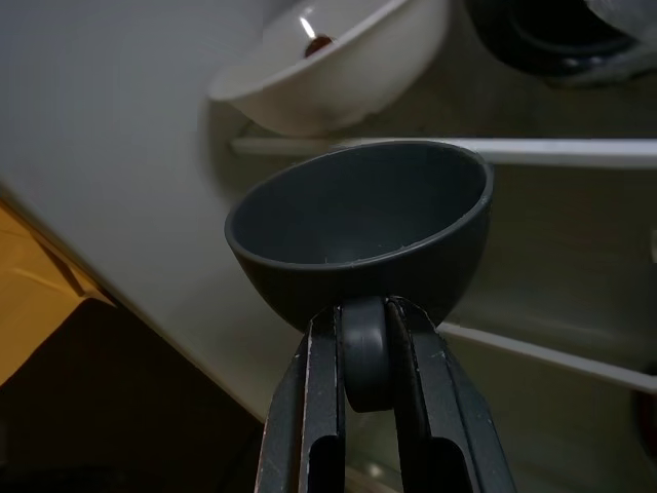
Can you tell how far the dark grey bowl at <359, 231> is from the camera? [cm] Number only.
19.2
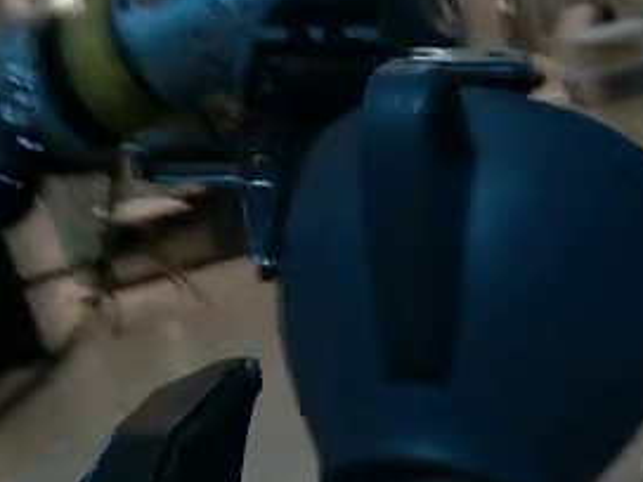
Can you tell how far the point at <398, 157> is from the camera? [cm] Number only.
14.1
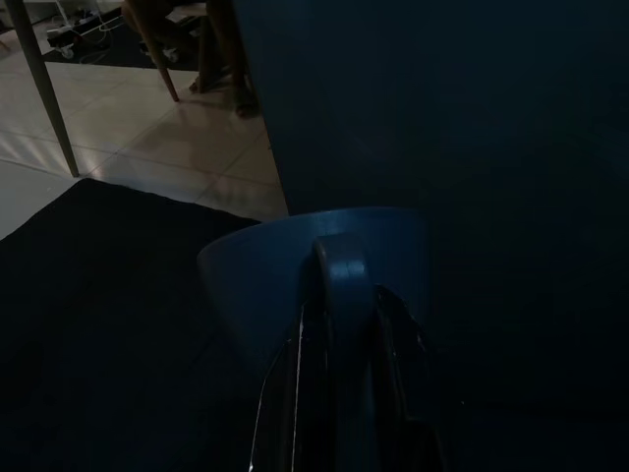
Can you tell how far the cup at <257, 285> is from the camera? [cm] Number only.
12.1
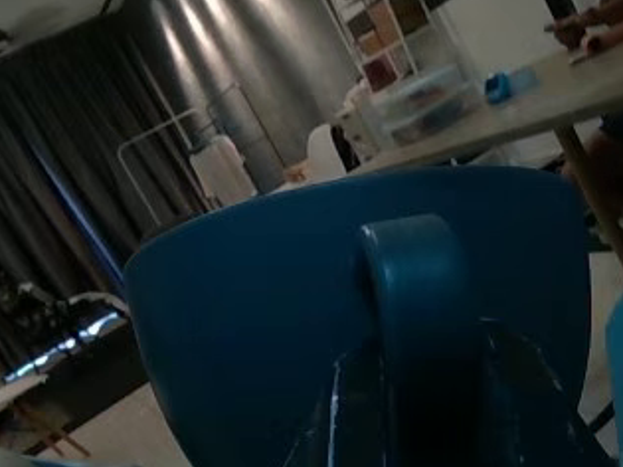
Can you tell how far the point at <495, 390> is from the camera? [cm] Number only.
8.5
